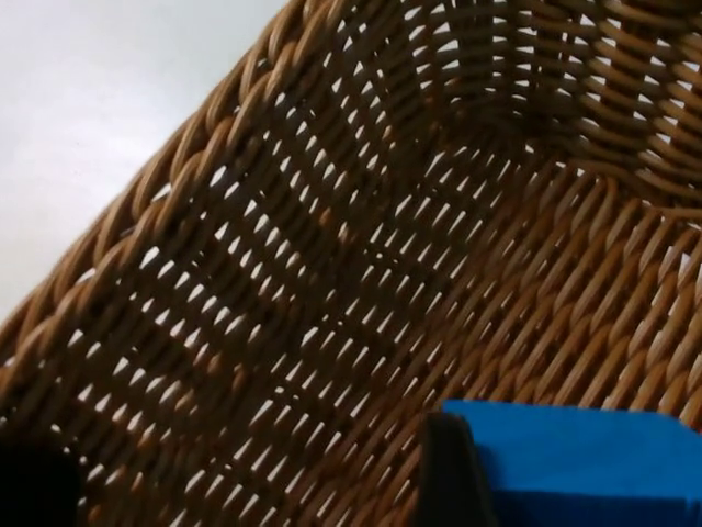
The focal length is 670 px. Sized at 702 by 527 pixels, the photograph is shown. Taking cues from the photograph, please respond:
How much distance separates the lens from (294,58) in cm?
16.8

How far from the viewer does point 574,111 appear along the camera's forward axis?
0.205 m

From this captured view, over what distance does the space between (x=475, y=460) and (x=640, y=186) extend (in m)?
0.147

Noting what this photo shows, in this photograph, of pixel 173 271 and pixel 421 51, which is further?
pixel 421 51

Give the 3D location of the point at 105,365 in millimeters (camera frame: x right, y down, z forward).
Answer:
(-58, 20, 160)

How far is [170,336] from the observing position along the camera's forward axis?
0.173m

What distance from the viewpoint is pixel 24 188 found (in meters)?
0.392

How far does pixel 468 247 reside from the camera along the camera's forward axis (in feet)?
0.724

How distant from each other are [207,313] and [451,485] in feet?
0.345

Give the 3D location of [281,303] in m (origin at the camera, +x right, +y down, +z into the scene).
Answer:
(-0.020, 0.006, 0.198)

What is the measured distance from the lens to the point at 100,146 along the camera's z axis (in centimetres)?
39.4

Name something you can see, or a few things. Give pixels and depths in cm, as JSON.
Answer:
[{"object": "woven floor", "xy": [329, 275], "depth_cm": 20.8}]

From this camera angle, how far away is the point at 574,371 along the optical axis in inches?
7.76

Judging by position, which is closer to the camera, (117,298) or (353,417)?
(117,298)

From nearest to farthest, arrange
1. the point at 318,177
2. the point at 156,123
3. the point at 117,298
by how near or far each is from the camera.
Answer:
the point at 117,298 → the point at 318,177 → the point at 156,123

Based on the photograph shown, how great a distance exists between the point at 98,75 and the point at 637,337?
1.168ft

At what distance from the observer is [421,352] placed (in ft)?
0.689

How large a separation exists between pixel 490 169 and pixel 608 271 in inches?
2.01
